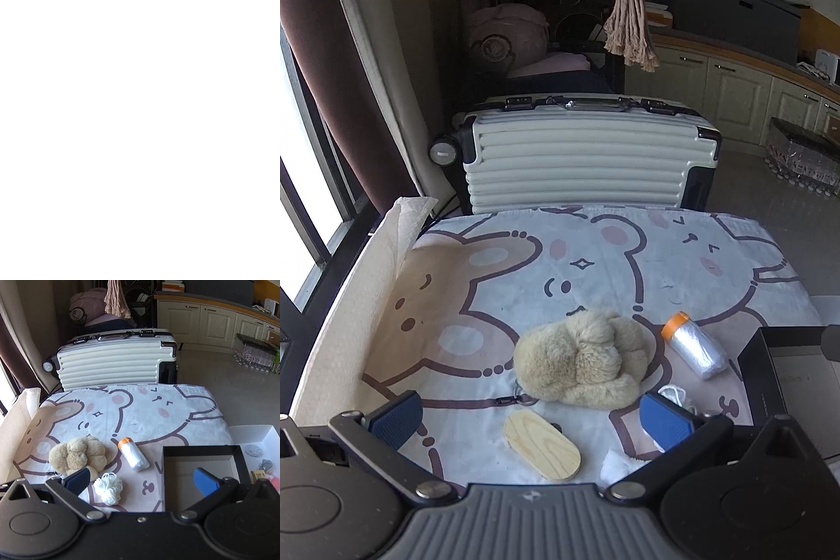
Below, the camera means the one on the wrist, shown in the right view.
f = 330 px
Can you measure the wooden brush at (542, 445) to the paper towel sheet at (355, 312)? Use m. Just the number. 0.255
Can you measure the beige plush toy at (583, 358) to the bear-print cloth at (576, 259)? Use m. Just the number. 0.230
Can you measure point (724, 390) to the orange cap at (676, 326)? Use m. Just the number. 0.105
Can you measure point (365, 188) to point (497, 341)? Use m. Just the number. 0.373
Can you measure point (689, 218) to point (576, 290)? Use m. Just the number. 0.299
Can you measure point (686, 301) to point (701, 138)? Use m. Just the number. 0.311
